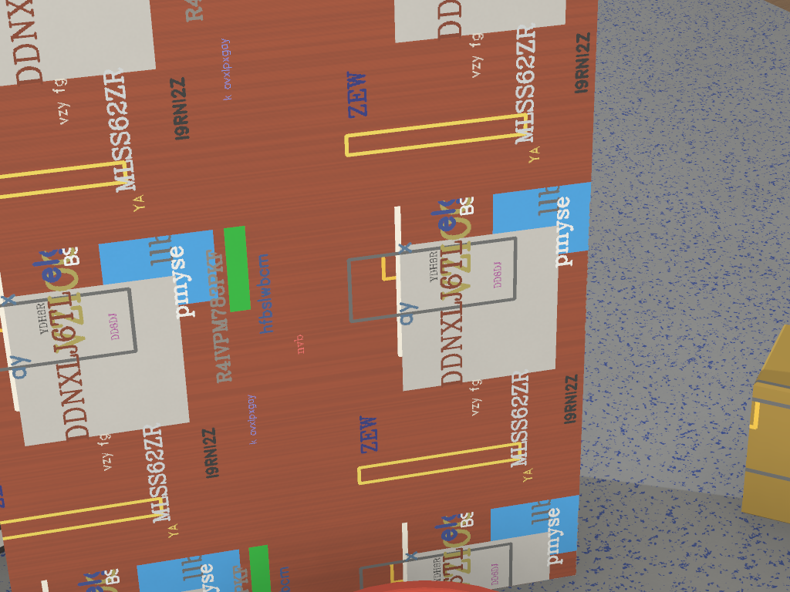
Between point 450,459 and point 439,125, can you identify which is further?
point 450,459

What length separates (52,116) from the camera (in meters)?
0.42

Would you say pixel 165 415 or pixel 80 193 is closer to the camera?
pixel 80 193

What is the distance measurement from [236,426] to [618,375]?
0.19 m

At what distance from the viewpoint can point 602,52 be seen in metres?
0.86

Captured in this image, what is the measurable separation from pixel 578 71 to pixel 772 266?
0.848 ft

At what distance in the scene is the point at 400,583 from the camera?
487 millimetres

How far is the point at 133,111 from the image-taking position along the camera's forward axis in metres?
0.42

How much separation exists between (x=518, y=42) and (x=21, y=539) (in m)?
0.18

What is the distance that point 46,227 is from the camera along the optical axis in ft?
1.41

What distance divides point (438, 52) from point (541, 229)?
2.30 inches

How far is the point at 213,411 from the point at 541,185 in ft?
0.34

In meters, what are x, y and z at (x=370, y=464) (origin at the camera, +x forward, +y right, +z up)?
(0.486, -0.007, -0.045)

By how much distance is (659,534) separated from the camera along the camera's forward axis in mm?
540

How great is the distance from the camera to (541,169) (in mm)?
453

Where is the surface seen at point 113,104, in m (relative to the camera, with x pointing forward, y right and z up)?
(0.418, -0.065, 0.044)

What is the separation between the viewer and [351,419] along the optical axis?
47.8 cm

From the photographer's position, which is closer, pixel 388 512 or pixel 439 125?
pixel 439 125

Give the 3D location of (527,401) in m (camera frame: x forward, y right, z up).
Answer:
(0.488, 0.036, -0.028)

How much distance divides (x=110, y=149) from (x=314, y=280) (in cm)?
6.3

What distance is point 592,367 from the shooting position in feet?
2.03

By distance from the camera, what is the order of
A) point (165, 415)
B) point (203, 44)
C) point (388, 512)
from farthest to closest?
point (388, 512)
point (165, 415)
point (203, 44)

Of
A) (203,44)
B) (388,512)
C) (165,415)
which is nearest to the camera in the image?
(203,44)
